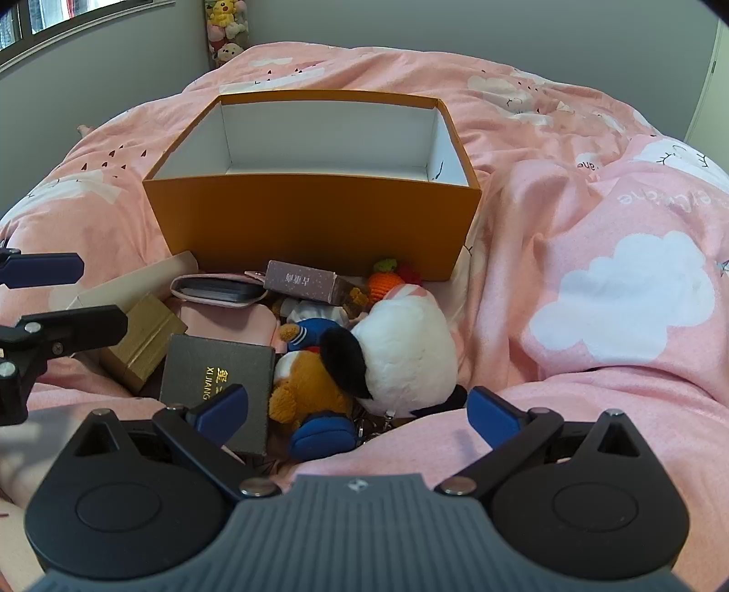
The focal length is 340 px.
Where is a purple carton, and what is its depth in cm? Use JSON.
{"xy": [300, 279], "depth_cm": 25.6}
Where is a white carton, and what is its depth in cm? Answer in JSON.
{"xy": [122, 284], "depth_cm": 22.0}
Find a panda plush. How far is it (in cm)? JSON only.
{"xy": [406, 350], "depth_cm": 21.2}
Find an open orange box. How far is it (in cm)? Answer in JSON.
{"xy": [315, 218], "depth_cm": 28.4}
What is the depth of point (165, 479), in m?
0.05
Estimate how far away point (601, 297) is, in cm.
21.8
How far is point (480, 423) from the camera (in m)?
0.11
